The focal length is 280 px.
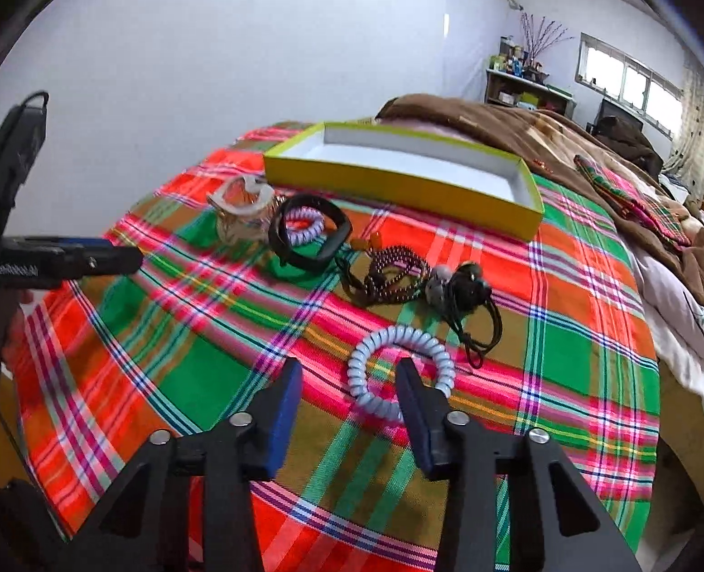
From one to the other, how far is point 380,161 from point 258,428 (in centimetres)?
31.9

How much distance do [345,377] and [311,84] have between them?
47.12 inches

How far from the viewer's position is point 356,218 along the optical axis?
9.11 inches

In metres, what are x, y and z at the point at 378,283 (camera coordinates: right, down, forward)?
(0.017, -0.002, 0.173)

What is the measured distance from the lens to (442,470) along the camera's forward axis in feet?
0.204

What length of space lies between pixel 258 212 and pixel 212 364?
0.339 feet

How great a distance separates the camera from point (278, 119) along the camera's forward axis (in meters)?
0.946

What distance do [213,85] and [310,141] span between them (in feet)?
2.391

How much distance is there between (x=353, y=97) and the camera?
109.4 cm

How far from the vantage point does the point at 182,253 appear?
0.209 m

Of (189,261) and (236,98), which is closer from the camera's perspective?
(189,261)

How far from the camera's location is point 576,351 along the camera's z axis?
13.9cm

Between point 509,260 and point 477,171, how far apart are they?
6.76 inches

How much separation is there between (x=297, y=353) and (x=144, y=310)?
12.6 centimetres

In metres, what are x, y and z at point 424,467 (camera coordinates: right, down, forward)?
(0.021, 0.051, 0.065)

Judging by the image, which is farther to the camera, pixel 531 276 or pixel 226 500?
pixel 531 276

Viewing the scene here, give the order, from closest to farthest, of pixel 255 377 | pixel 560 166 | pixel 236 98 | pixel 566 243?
pixel 255 377
pixel 566 243
pixel 560 166
pixel 236 98

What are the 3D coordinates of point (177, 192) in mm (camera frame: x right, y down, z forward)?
(-214, -118, 282)

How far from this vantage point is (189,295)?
6.83 inches

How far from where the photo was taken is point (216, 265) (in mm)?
197

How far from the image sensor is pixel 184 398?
12.2 cm

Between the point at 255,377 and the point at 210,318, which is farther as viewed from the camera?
the point at 210,318

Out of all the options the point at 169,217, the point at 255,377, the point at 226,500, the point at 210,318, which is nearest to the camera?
the point at 226,500
